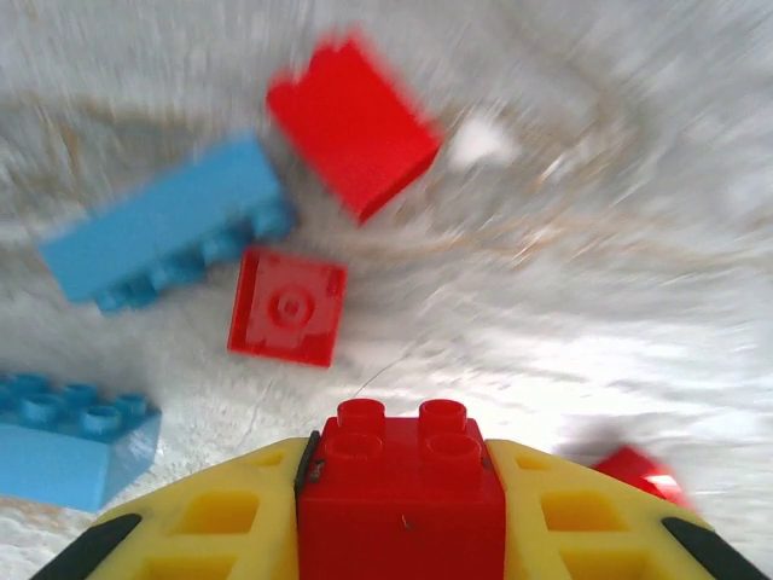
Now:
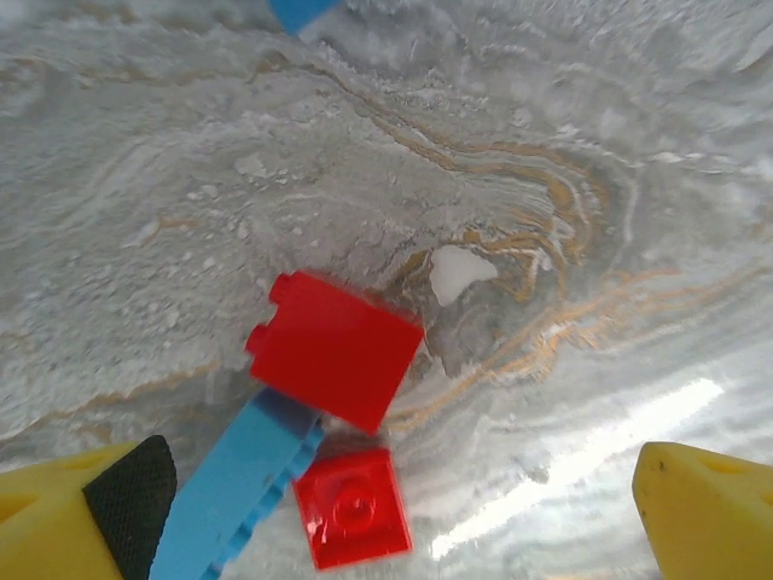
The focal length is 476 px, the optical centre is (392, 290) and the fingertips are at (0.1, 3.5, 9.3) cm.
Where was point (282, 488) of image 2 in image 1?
[237, 238]
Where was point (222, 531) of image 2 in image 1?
[159, 243]
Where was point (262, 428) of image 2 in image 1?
[250, 161]
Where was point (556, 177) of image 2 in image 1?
[609, 94]
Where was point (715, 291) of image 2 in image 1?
[696, 262]
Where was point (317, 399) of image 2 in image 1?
[321, 158]
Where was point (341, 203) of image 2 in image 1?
[408, 21]
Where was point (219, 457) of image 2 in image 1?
[195, 171]
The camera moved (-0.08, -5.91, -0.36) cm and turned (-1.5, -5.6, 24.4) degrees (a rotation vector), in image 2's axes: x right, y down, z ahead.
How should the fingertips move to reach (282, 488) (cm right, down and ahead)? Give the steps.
Same point in image 1: (237, 238)
Lens distortion: small
Corrected for the turn = (237, 238) rotated by (1.5, 5.6, -24.4) degrees = (276, 285)
Disparity in y = 285 - 488 = -203 px
Pixels from centre = 285 - 290 = -5 px
Depth = (focal length * move down - pixels from centre * move ahead) / disparity = (476 * (-5.91) - (-5) * (-0.36)) / (-203) = (-2813.16 - 1.8) / (-203) = -2814.96 / (-203) = 13.9 cm
Right of the camera = (x - centre x) * depth / focal length = (282 - 392) * 13.9 / 476 = -3.2 cm
Down from the camera = (y - centre y) * depth / focal length = (488 - 290) * 13.9 / 476 = 5.8 cm
From the fingertips = (right, down, depth) - fingertips = (-3.2, 5.8, 13.9) - (0.1, 3.5, 9.3) = (-3.3, 2.3, 4.6) cm
Is that point where the fingertips would close? no
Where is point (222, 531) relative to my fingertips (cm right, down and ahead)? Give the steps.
Same point in image 1: (159, 243)
Lens distortion: small
Corrected for the turn = (159, 243) rotated by (1.5, 5.6, -24.4) degrees = (212, 320)
Disparity in y = 320 - 531 = -211 px
Pixels from centre = 320 - 290 = 30 px
Depth = (focal length * move down - pixels from centre * move ahead) / disparity = (476 * (-5.91) - 30 * (-0.36)) / (-211) = (-2813.16 - (-10.8)) / (-211) = -2802.36 / (-211) = 13.3 cm
Right of the camera = (x - centre x) * depth / focal length = (222 - 392) * 13.3 / 476 = -4.8 cm
Down from the camera = (y - centre y) * depth / focal length = (531 - 290) * 13.3 / 476 = 6.7 cm
From the fingertips = (right, down, depth) - fingertips = (-4.8, 6.7, 13.3) - (0.1, 3.5, 9.3) = (-4.9, 3.2, 4.0) cm
Is that point where the fingertips would close? no
